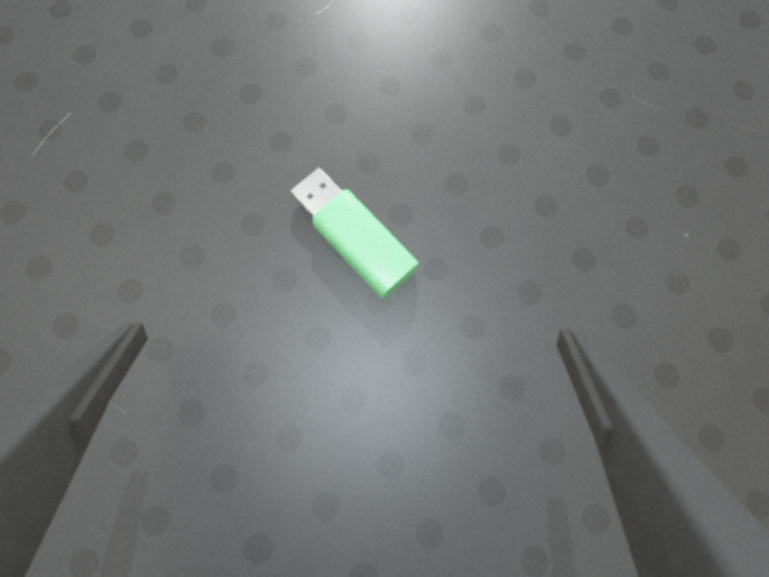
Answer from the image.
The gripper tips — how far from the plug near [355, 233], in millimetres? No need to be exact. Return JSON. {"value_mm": 35}
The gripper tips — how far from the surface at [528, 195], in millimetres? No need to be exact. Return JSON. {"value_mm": 79}
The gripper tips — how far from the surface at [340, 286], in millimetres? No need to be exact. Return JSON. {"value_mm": 30}
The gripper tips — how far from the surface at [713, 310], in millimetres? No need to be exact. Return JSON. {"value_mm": 116}
